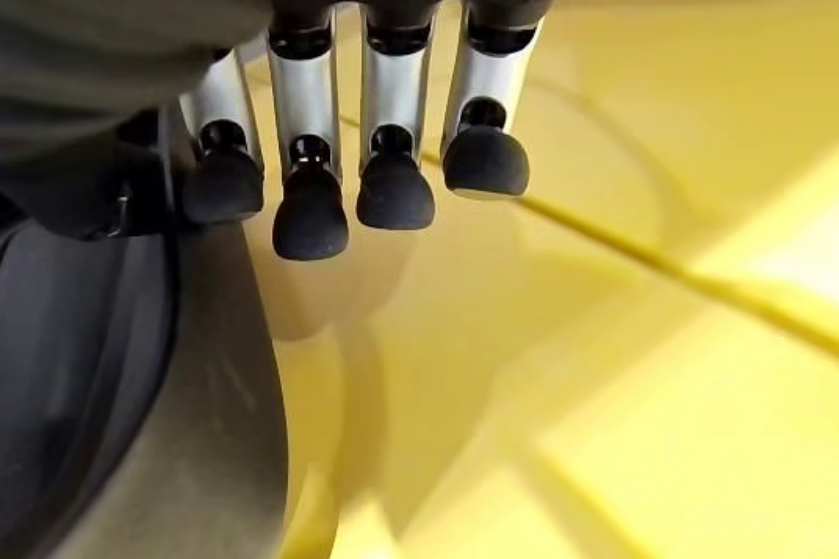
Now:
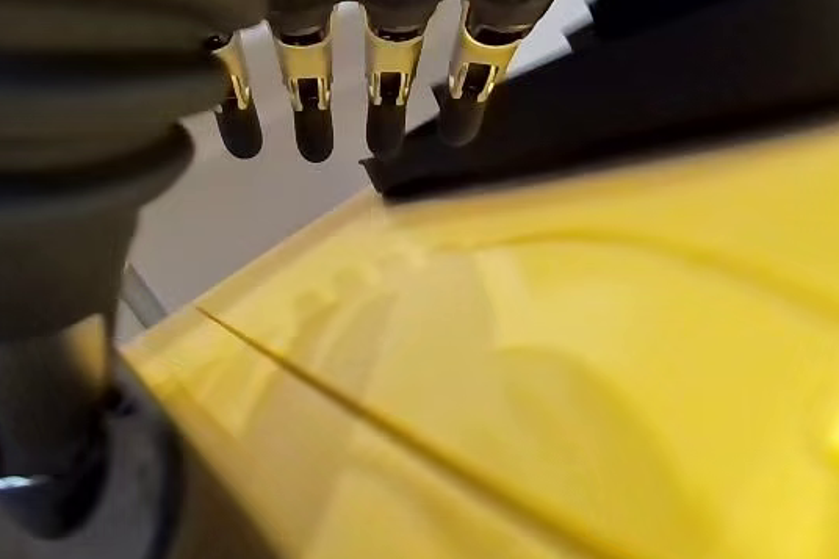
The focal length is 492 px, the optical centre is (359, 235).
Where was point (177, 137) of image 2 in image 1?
on the gripper
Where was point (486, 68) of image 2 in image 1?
on the gripper
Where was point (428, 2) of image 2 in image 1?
on the gripper
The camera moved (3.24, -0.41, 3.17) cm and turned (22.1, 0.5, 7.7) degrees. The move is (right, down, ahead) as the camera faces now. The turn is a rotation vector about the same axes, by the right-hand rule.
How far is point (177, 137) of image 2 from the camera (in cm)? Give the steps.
In image 1: it moves with the camera, so can't triangulate
Estimated depth ≈ 7.5 cm
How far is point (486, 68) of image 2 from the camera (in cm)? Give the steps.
In image 1: it moves with the camera, so can't triangulate
Estimated depth ≈ 12.9 cm
